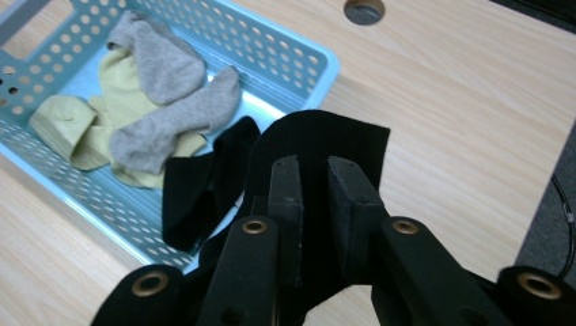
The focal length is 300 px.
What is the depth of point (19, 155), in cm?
23.0
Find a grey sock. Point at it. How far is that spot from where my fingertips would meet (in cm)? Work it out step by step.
Where the fingertips would meet: at (310, 179), depth ~ 11.2 cm
Grey sock: at (143, 143), depth ~ 28.0 cm
Ahead = object depth - fingertip depth = 28.0 - 11.2 = 16.8 cm
Right of the fingertips ~ -14.6 cm
Down from the fingertips ~ -2.5 cm
Straight-line distance = sqrt(ahead**2 + right**2 + down**2) = sqrt(16.8**2 + (-14.6)**2 + (-2.5)**2) = 22.4 cm
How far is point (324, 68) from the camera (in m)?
0.251
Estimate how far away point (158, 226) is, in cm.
28.0
